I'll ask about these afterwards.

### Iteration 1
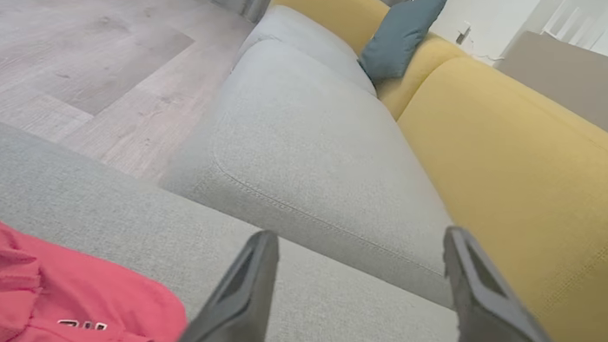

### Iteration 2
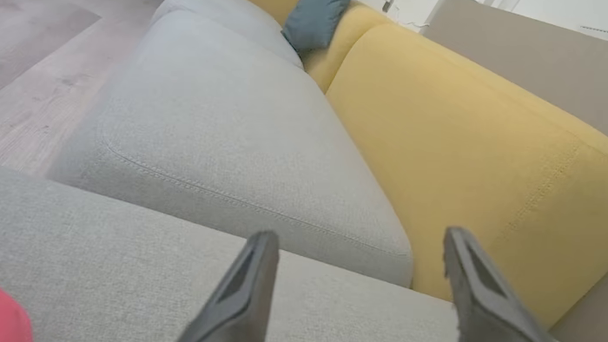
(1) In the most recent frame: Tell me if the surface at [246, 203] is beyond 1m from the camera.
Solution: No
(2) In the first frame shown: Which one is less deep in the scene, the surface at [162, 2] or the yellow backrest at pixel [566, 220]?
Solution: The yellow backrest at pixel [566, 220]
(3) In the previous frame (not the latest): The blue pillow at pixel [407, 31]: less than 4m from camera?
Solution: Yes
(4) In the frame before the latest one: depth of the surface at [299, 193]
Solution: 0.64m
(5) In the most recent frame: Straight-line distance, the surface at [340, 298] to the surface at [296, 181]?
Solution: 0.28m
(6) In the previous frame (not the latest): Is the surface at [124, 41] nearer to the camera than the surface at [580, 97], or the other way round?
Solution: The surface at [580, 97]
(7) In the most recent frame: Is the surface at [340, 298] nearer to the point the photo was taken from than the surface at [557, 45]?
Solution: Yes
